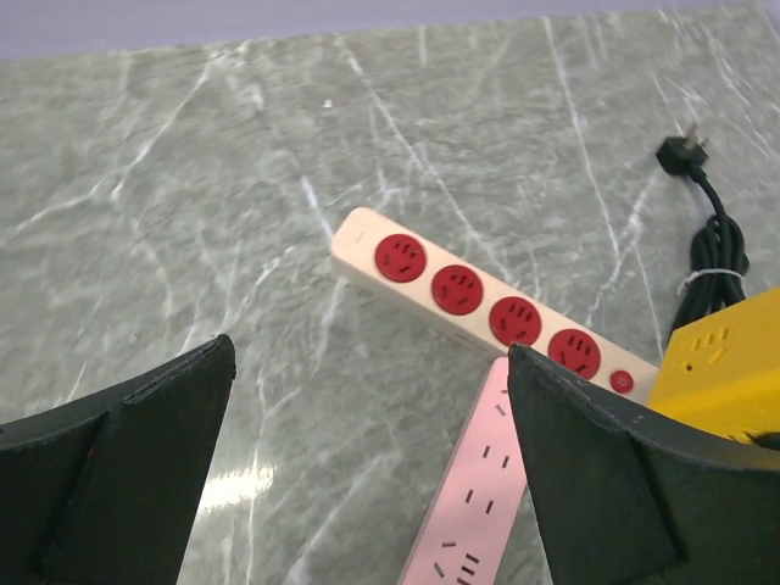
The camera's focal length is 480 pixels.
<question>Sweeping the gripper from the image's right edge toward its left edge, which object does it meet first, the yellow plug at [719, 377] or the pink power strip at [467, 527]?</question>
<answer>The yellow plug.</answer>
<question>If the pink power strip at [467, 527] started tipping sideways toward the yellow plug at [719, 377], which side of the pink power strip at [467, 527], right or left as the camera sees it, would need a brace?</question>
<answer>Right.</answer>
<question>Does `assert z(the pink power strip at [467, 527]) >= z(the yellow plug at [719, 377])` pass, with z the distance along the camera's optical axis?</question>
<answer>Yes.</answer>
